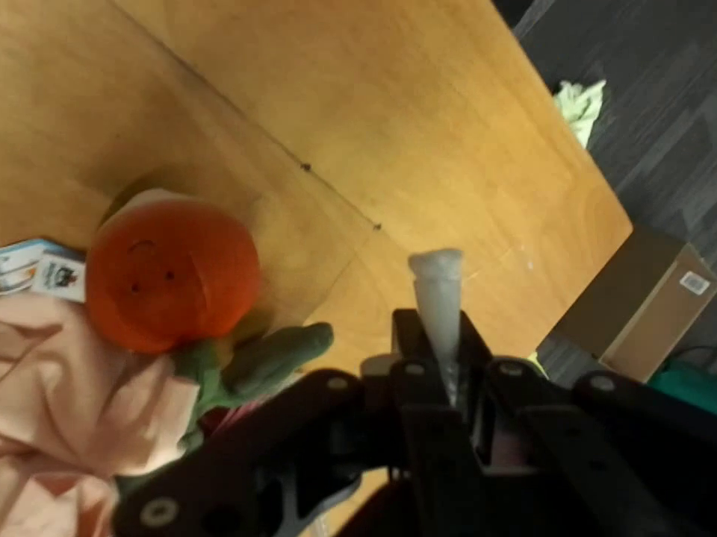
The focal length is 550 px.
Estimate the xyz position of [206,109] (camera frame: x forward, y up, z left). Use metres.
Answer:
(0.277, 0.082, 0.078)

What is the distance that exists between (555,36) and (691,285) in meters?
0.851

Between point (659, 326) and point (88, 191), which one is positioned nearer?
point (88, 191)

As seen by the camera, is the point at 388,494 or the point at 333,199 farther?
the point at 333,199

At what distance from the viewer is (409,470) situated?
8.7cm

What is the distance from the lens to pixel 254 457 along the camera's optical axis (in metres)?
0.095

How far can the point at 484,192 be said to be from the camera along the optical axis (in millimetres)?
392

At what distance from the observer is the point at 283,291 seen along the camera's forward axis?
34.6 centimetres

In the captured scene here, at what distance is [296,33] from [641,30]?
1.700 m

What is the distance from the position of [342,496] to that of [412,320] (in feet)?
0.182

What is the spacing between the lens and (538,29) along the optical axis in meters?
1.469

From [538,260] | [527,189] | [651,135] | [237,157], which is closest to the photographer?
[237,157]

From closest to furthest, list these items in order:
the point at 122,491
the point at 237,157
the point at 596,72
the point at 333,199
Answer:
the point at 122,491, the point at 237,157, the point at 333,199, the point at 596,72

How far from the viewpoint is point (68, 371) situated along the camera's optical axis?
248mm

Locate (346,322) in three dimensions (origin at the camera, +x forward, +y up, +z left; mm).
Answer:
(382, -38, 8)

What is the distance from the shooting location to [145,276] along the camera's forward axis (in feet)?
0.752

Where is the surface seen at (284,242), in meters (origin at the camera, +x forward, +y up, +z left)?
(0.331, 0.016, 0.045)

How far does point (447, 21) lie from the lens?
32.2 centimetres

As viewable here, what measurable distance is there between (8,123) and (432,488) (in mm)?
249

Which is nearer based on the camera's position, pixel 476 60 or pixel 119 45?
pixel 119 45

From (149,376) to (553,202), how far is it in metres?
0.320

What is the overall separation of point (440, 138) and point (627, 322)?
1.448 m

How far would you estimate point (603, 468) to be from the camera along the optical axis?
89 millimetres
